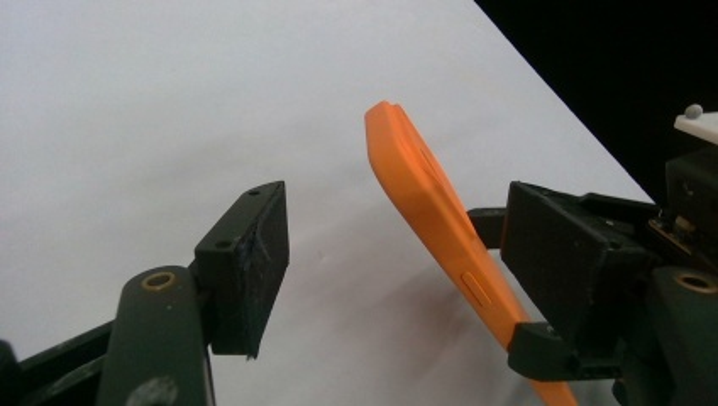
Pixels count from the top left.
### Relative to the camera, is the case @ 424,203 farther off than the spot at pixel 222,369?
Nope.

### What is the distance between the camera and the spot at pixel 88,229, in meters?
~0.174 m.

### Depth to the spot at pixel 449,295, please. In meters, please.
~0.245 m.

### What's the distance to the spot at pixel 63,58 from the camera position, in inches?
~8.3 in.

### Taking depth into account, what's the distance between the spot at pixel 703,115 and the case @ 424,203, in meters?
~0.135 m.

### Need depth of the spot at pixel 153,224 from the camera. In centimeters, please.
~18.8 cm.

